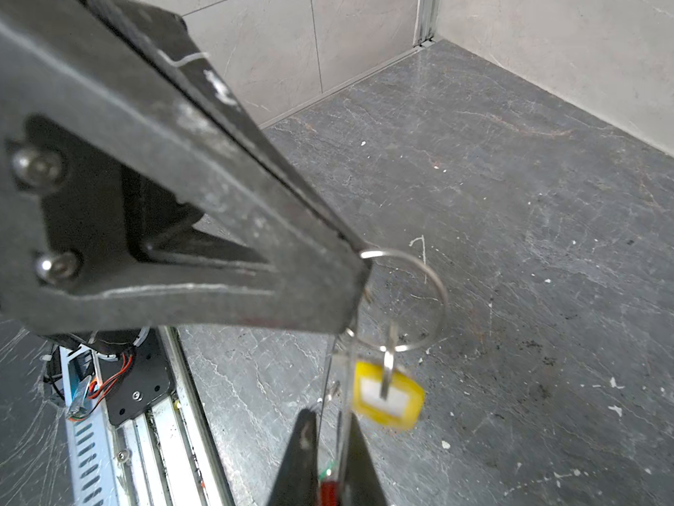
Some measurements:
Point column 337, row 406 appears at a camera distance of 15 in.
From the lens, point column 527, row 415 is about 13 in away.
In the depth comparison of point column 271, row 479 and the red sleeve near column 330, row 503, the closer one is the red sleeve near column 330, row 503.
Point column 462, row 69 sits 26 in from the camera.
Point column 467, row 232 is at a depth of 18 in.
